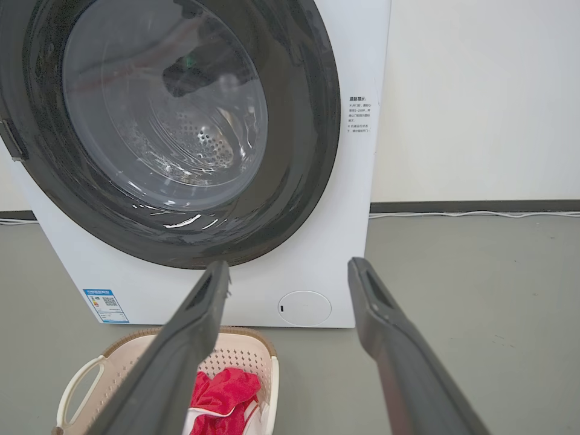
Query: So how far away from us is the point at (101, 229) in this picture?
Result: 54.0 centimeters.
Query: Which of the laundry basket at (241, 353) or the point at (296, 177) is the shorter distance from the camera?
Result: The point at (296, 177).
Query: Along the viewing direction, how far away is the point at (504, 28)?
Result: 87.4 centimeters.
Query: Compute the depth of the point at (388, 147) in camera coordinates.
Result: 105.1 centimeters.
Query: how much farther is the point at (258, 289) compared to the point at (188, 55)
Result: 18.6 centimeters.
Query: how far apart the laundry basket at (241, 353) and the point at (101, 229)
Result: 35.1 centimeters.
